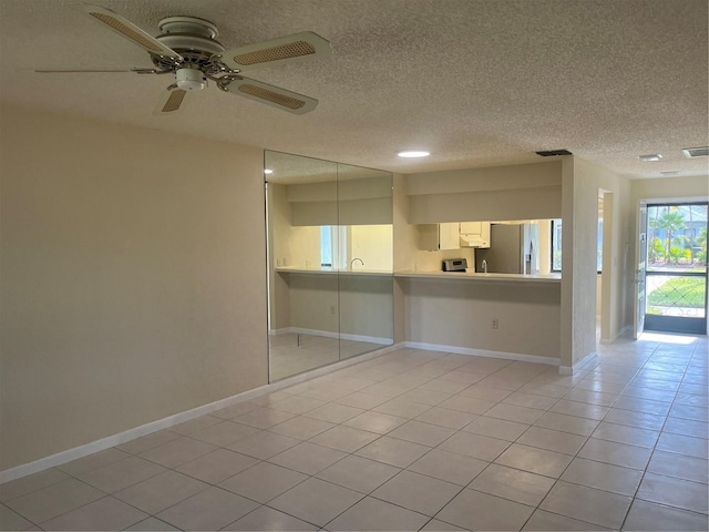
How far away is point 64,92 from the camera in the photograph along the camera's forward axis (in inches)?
107

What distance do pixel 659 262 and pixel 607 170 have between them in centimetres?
234

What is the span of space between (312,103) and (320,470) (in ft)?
6.98

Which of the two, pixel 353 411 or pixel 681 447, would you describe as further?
pixel 353 411

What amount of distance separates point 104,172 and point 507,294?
425 centimetres

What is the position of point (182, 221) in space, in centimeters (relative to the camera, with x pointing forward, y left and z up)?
(385, 129, 34)

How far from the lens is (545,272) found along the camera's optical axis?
8516mm

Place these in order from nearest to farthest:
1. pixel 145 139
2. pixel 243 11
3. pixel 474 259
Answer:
pixel 243 11, pixel 145 139, pixel 474 259

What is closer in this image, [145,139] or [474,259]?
[145,139]

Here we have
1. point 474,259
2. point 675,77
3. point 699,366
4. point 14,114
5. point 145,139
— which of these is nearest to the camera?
point 675,77

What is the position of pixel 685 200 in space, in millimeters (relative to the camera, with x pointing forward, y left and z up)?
(6777, -4361, 869)

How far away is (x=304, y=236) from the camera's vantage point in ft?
16.4

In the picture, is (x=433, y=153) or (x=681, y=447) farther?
(x=433, y=153)

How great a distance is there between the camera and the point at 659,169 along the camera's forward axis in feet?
19.6

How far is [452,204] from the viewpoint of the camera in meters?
6.17

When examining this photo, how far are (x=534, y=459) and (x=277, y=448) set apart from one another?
1644 millimetres

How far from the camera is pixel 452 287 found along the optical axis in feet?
20.3

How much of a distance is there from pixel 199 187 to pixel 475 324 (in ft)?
11.7

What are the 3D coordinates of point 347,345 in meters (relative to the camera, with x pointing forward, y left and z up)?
(5.68, 0.08, -0.88)

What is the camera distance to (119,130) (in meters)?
3.45

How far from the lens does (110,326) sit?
342 centimetres

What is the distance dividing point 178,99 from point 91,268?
1635 millimetres

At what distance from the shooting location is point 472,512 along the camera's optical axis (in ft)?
8.50
